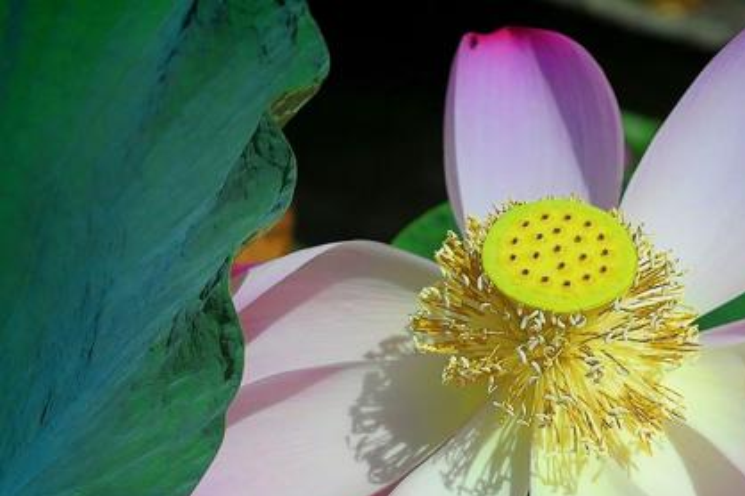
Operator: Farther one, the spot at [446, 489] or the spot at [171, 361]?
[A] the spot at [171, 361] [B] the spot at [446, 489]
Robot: [B]
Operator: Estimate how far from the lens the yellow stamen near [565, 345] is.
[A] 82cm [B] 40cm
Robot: [B]
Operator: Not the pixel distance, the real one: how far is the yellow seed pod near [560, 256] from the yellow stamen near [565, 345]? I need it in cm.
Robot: 2cm
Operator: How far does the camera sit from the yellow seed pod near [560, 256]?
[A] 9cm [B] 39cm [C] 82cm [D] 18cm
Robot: [B]
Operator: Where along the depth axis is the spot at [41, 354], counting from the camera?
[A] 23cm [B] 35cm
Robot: [B]
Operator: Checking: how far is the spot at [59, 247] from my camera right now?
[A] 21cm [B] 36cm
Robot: [B]
